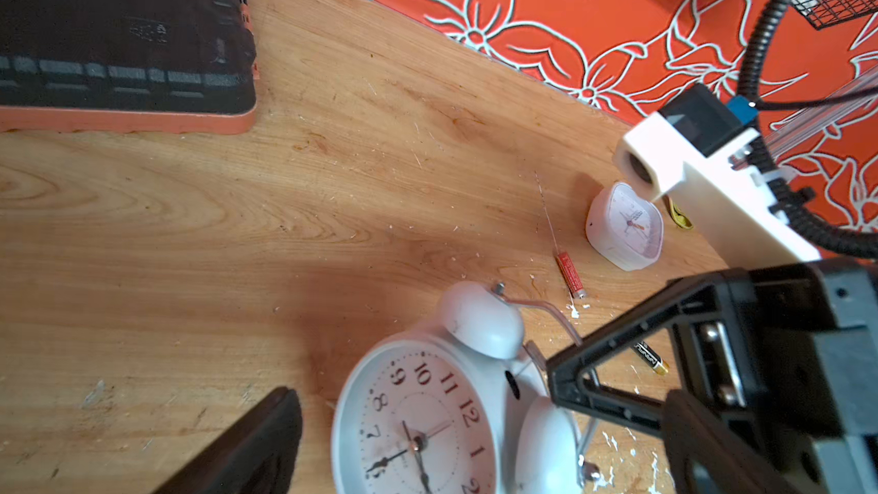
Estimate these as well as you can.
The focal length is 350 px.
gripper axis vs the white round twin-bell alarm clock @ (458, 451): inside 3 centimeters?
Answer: No
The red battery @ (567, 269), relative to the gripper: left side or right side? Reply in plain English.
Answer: right
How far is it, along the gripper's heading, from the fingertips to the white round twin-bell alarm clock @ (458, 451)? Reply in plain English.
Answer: Close to 3.0 centimeters.
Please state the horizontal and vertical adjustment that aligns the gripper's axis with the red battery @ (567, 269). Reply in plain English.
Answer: It's 8.6 centimeters right and 13.6 centimeters down in the gripper's frame.
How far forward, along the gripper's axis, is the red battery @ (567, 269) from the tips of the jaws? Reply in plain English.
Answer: That'd be 24.9 centimeters.
